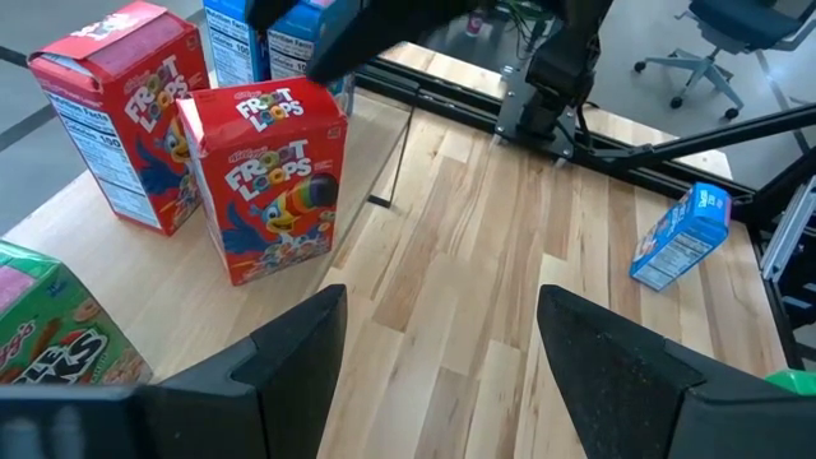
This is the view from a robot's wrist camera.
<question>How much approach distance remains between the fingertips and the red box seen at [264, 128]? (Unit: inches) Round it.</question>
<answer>I'd say 4 in.</answer>
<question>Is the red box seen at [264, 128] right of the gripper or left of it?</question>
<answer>Left, no doubt.</answer>
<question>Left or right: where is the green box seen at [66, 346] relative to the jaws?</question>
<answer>Hmm, left.</answer>
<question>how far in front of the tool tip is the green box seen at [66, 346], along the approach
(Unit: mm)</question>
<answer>Estimated 36 mm.</answer>
